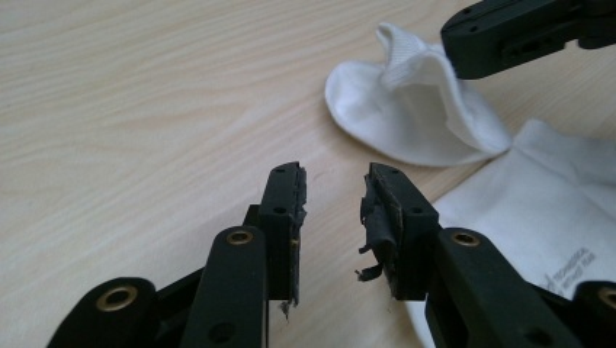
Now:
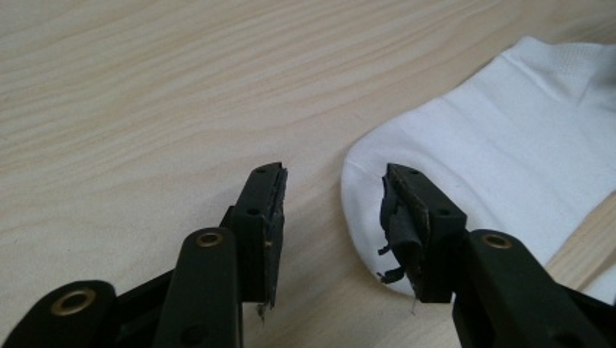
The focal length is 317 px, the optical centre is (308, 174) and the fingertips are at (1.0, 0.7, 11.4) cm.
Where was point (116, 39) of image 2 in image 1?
[113, 30]
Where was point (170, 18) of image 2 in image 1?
[156, 15]
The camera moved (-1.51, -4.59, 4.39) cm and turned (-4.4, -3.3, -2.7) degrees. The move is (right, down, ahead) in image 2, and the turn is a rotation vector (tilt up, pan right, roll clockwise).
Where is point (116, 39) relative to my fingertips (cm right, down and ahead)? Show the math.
Match in image 1: (113, 30)
Lens distortion: small
Without the rotation = (113, 30) rotated by (4.4, 3.3, 2.7) degrees = (138, -4)
Disparity in y = -4 − 39 = -43 px
Pixels from centre = -4 − 174 = -178 px
Depth = (focal length × move down − pixels from centre × move ahead) ÷ disparity = (317 × (-4.59) − (-178) × 4.39) ÷ (-43) = (-1455.03 − (-781.42)) ÷ (-43) = -673.61 ÷ (-43) = 15.7 cm
Right of the camera = (x − centre x) × depth ÷ focal length = (116 − 308) × 15.7 ÷ 317 = -9.5 cm
Down from the camera = (y − centre y) × depth ÷ focal length = (39 − 174) × 15.7 ÷ 317 = -6.7 cm
From the fingertips = (right, down, depth) − fingertips = (-9.5, -6.7, 15.7) − (1.0, 0.7, 11.4) = (-10.5, -7.4, 4.3) cm
If I closed now, would that point be between the fingertips? no
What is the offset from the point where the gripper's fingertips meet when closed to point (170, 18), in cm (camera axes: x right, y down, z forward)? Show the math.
Match in image 1: (156, 15)
Lens distortion: small
Without the rotation = (156, 15) rotated by (4.4, 3.3, 2.7) degrees = (180, -19)
Disparity in y = -19 − 18 = -37 px
Pixels from centre = -19 − 174 = -193 px
Depth = (focal length × move down − pixels from centre × move ahead) ÷ disparity = (317 × (-4.59) − (-193) × 4.39) ÷ (-37) = (-1455.03 − (-847.27)) ÷ (-37) = -607.76 ÷ (-37) = 16.4 cm
Right of the camera = (x − centre x) × depth ÷ focal length = (170 − 308) × 16.4 ÷ 317 = -7.1 cm
Down from the camera = (y − centre y) × depth ÷ focal length = (18 − 174) × 16.4 ÷ 317 = -8.1 cm
From the fingertips = (right, down, depth) − fingertips = (-7.1, -8.1, 16.4) − (1.0, 0.7, 11.4) = (-8.1, -8.8, 5.0) cm
If I closed now, would that point be between the fingertips? no
